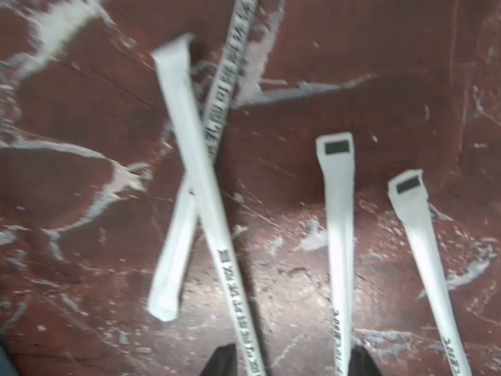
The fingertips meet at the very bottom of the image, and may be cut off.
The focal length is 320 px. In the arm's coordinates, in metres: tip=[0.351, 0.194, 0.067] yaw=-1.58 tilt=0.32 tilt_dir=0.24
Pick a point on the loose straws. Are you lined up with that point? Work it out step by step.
Loose straws: at (339, 244)
Spot straight below the gripper: (301, 277)
Error right in the image ~ 0.017 m
Error up in the image ~ 0.017 m
Image right, in the arm's axes = (cos(yaw), sin(yaw)) = (cos(-1.58), sin(-1.58)) = (-0.009, -1.000)
Image up, in the arm's axes = (-sin(yaw), cos(yaw)) = (1.000, -0.009)
Move = error right * image right + error up * image up = 0.017 * (-0.009, -1.000) + 0.017 * (1.000, -0.009) = (0.017, -0.017) m
Goal = tip + move = (0.351, 0.194) + (0.017, -0.017) = (0.368, 0.177) m
Length of the move = sqrt(0.017**2 + (-0.017)**2) = 0.024 m
Lined up (within 0.02 m)? 0.024 >= 0.02, so no
